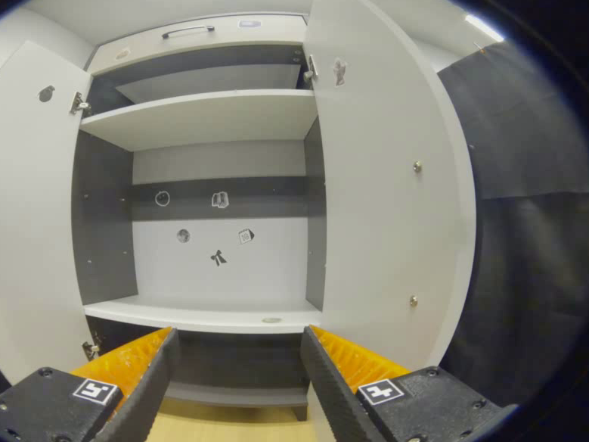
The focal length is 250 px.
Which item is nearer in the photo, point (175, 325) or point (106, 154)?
point (175, 325)

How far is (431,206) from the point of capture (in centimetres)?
13.3

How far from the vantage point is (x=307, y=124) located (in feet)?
1.704

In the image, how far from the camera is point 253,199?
2.124 feet

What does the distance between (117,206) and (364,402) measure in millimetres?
672

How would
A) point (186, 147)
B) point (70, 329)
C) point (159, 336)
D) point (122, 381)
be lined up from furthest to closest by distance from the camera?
point (186, 147) > point (70, 329) > point (159, 336) > point (122, 381)

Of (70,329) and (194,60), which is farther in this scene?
(194,60)

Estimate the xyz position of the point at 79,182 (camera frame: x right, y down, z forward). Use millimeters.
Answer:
(-431, -103, 348)

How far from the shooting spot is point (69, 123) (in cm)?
28.0

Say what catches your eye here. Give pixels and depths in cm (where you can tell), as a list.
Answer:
- white double-door shoe cabinet [206,118]: 43.8 cm
- dark handle [187,31]

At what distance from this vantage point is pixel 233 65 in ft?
1.429

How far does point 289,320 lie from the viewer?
1.394ft

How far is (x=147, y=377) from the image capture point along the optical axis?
71 mm

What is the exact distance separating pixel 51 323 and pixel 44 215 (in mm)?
225

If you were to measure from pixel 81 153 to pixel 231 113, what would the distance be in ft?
1.101

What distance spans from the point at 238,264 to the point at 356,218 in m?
0.471

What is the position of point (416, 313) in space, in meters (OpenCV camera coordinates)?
(0.087, 0.067, 0.139)

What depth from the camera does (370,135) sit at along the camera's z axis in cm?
20.9
